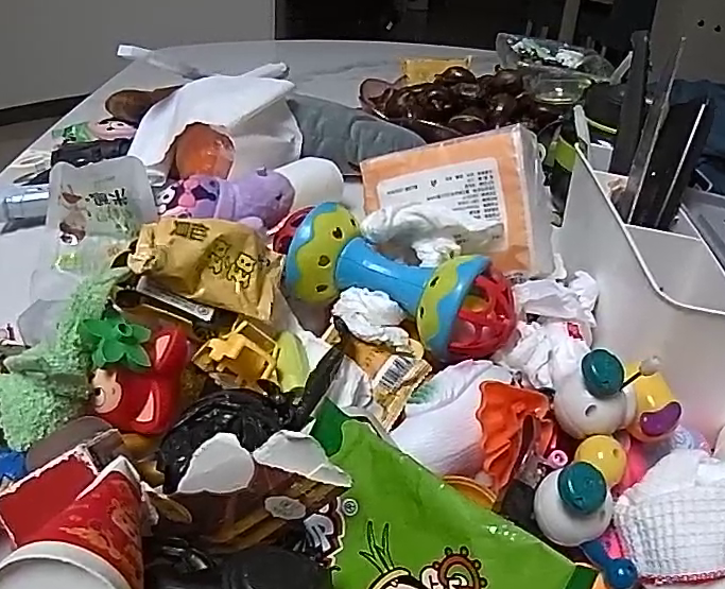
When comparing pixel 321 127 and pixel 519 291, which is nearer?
pixel 519 291

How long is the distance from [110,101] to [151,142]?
216mm

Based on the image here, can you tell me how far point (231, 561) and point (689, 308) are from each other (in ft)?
0.81

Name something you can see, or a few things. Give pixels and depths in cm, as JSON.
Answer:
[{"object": "rattle", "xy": [407, 274], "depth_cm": 35.5}, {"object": "white bin", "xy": [693, 284], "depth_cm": 35.5}]

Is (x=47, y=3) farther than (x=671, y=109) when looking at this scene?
Yes

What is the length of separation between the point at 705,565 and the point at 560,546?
0.06 meters

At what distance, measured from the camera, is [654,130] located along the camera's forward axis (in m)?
0.40

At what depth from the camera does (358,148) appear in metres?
0.64

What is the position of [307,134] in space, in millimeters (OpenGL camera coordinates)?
(-56, 169, -664)

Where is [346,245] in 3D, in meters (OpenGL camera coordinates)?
(-0.009, 0.028, -0.375)

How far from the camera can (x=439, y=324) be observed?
0.33m

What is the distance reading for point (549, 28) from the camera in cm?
444.7

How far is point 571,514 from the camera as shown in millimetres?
237

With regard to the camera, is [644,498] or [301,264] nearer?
[644,498]

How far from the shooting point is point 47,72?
3241 mm

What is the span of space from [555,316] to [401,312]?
85 mm

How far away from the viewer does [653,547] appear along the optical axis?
0.780 ft

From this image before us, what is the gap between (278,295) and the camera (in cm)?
36.5
